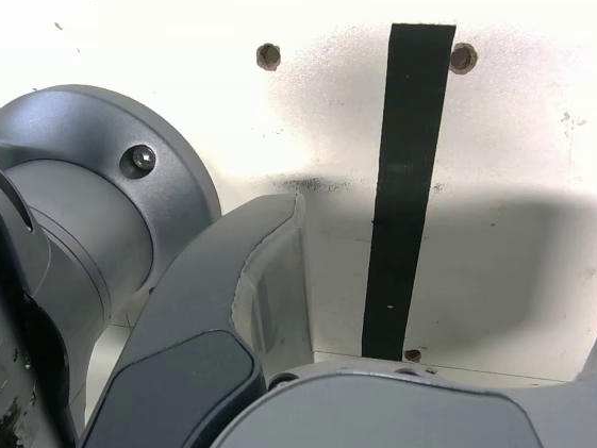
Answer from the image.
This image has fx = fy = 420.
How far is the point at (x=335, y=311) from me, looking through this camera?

approximately 19.5cm

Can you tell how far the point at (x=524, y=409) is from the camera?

approximately 5.4cm

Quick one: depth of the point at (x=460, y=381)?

approximately 20.6cm

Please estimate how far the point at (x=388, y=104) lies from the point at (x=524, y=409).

approximately 11.3cm

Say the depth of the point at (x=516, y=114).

approximately 14.1cm

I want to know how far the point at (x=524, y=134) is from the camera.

approximately 14.3cm

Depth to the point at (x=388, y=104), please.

approximately 14.6cm

